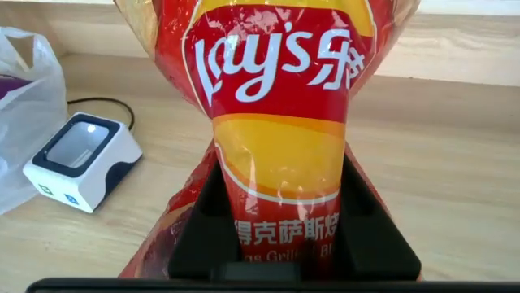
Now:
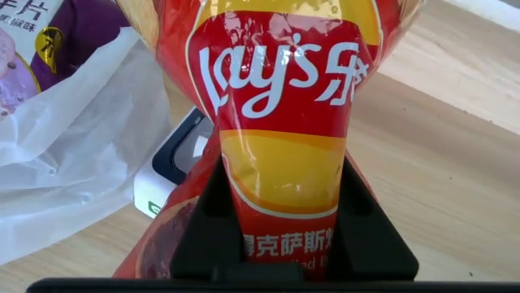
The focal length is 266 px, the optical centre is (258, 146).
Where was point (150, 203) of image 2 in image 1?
[40, 185]
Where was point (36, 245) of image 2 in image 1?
out of view
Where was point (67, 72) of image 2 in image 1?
out of view
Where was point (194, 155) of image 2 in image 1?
[59, 150]
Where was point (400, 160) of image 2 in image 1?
hidden
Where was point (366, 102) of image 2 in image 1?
hidden
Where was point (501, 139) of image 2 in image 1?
[390, 82]
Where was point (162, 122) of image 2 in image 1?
[46, 137]
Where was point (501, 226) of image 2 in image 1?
[360, 152]
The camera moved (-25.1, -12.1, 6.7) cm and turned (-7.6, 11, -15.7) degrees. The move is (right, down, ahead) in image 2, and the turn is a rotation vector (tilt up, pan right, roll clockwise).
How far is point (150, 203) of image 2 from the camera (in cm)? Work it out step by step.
Match in image 1: (40, 185)
Lens distortion: small
Corrected for the turn = (40, 185) rotated by (7.6, -11, 15.7) degrees = (-62, 73)
Disparity in x = -62 - 150 = -212 px
Pixels from centre = -62 - 258 = -320 px
Depth = (focal length * move right - pixels from centre * move ahead) / disparity = (266 * (-25.1) - (-320) * 6.7) / (-212) = (-6676.6 - (-2144)) / (-212) = -4532.6 / (-212) = 21.4 cm
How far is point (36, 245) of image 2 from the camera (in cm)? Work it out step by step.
Match in image 1: out of view, so can't triangulate
Depth ≈ 18.7 cm
